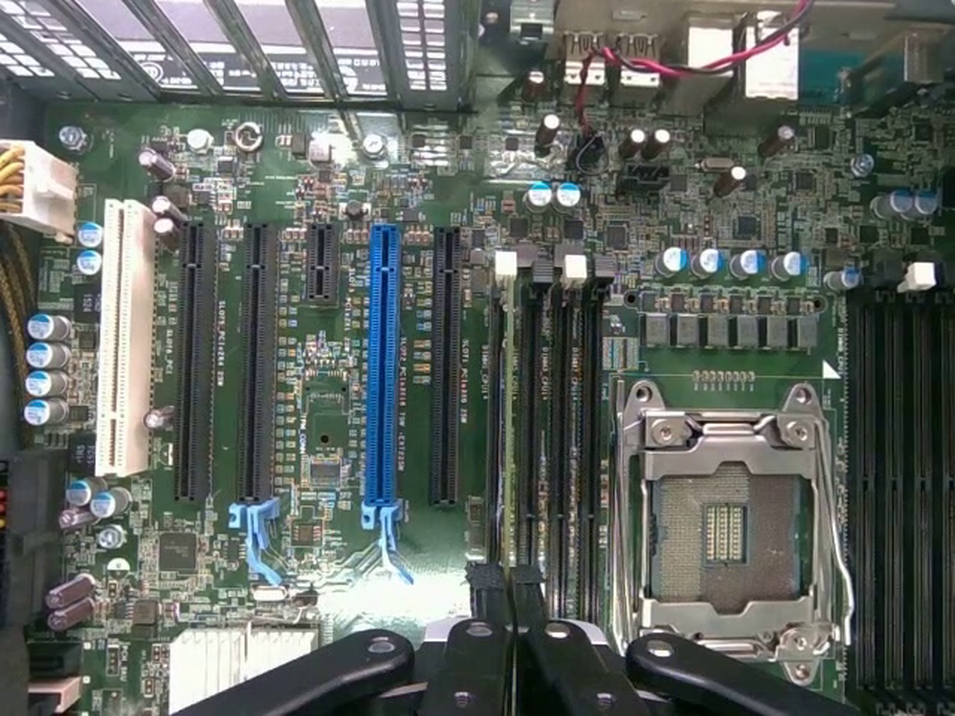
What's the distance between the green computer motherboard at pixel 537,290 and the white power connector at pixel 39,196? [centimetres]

15.5 centimetres

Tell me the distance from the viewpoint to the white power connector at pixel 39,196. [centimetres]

17.6 centimetres

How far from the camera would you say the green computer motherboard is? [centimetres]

18.5 centimetres

